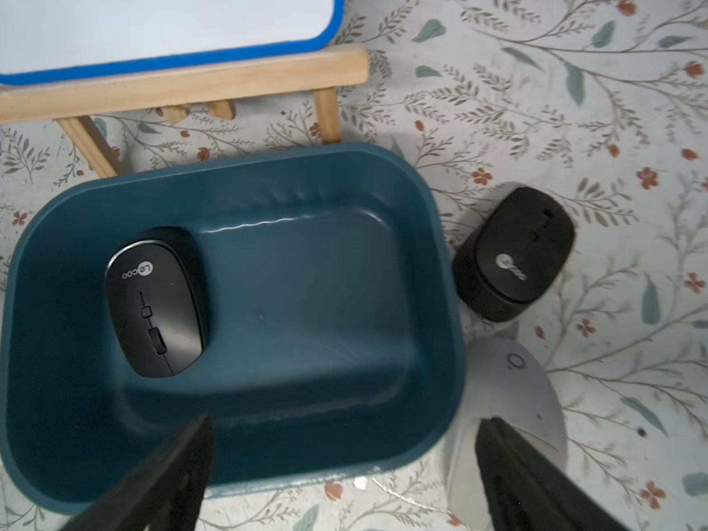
Estimate the camera's range to pixel (507, 240).
0.204 metres
Compared with pixel (46, 300), is pixel (573, 168) farther from the camera?
Yes
How far is pixel (665, 363) from where the picture was taken?
0.217 metres
Say the depth of pixel (473, 349).
0.211 metres
More than 0.5 metres between the camera and pixel (585, 45)?
No
